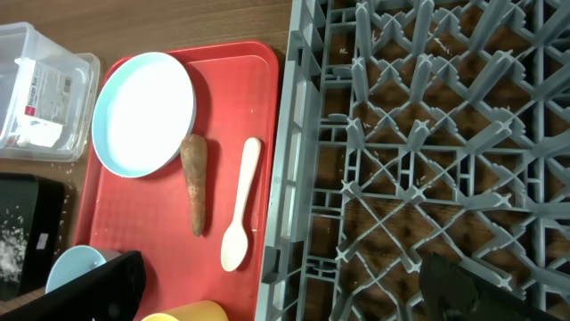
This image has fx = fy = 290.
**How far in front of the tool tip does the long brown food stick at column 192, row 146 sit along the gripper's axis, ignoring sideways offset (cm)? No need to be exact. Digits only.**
26

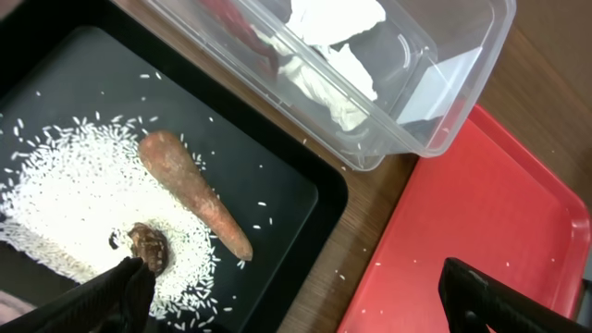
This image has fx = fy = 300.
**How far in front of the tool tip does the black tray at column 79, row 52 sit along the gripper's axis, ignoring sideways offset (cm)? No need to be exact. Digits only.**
18

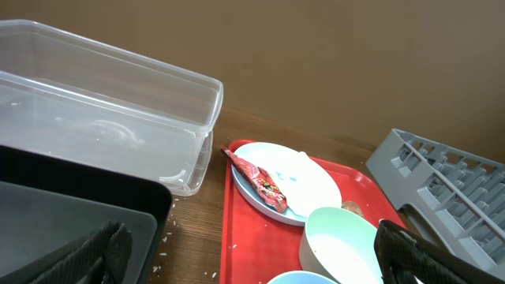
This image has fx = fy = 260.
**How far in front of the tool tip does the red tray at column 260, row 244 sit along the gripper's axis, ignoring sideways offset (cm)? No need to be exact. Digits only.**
15

